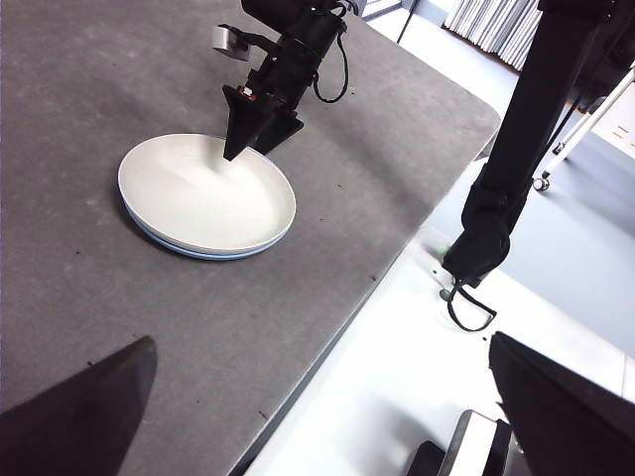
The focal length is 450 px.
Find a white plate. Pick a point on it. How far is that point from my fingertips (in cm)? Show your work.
Where the fingertips would meet: at (328, 346), depth ≈ 12.3 cm
White plate: at (208, 203), depth ≈ 54.5 cm
Forward = object depth − fingertip depth = 54.5 − 12.3 = 42.2 cm
Right of the fingertips ≈ -14.2 cm
Down from the fingertips ≈ -7.2 cm
Straight-line distance = √(forward² + right² + down²) = √(42.2² + (-14.2)² + (-7.2)²) = 45.1 cm
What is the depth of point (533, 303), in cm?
63.0
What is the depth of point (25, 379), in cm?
37.1
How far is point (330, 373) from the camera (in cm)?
46.8
